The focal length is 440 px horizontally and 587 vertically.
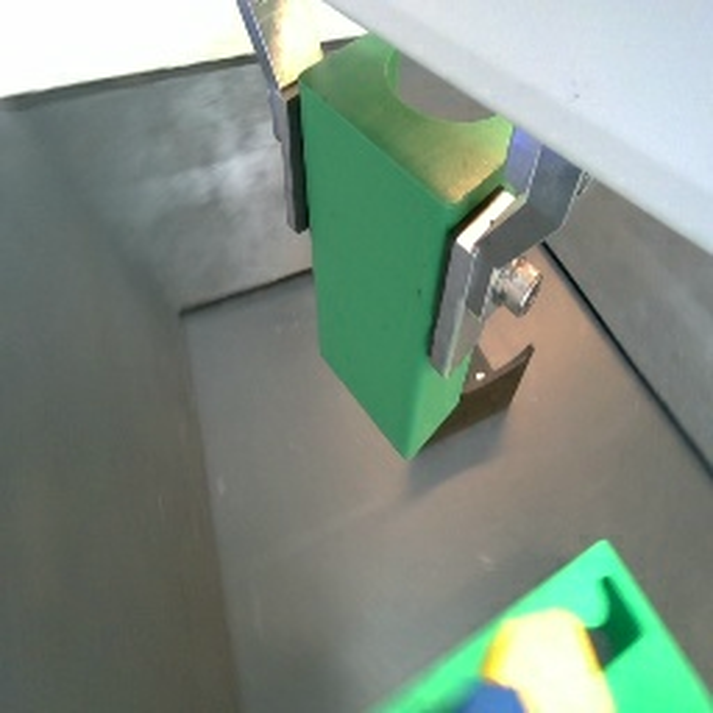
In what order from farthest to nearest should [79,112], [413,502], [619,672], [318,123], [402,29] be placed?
[79,112] → [413,502] → [619,672] → [318,123] → [402,29]

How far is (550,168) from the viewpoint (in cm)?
8.5

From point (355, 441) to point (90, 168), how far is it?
372 millimetres

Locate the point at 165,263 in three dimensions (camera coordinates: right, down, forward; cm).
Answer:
(-21.5, -8.5, 51.1)

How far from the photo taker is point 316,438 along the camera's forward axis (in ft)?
1.49

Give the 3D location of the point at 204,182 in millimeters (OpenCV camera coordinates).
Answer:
(-171, -159, 519)

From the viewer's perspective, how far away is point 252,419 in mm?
462

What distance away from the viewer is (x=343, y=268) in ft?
0.51

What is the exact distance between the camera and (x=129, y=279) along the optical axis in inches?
18.65

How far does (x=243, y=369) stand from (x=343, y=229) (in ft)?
1.21

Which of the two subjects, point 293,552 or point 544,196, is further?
point 293,552

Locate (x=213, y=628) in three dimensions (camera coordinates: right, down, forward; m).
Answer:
(-0.108, 0.161, 0.346)

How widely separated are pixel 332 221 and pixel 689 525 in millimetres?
471

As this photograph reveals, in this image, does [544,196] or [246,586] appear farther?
[246,586]

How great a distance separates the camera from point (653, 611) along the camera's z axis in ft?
1.27

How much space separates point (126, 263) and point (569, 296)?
0.55m

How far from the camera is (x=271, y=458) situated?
44.2cm

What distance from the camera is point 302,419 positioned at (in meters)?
0.47

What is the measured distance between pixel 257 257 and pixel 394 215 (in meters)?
0.44

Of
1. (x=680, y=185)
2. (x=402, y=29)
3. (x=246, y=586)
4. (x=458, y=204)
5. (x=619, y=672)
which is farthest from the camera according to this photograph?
(x=246, y=586)

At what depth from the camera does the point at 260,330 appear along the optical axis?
0.52 meters

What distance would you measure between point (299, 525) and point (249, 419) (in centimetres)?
10.5

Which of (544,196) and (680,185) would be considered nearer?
(680,185)
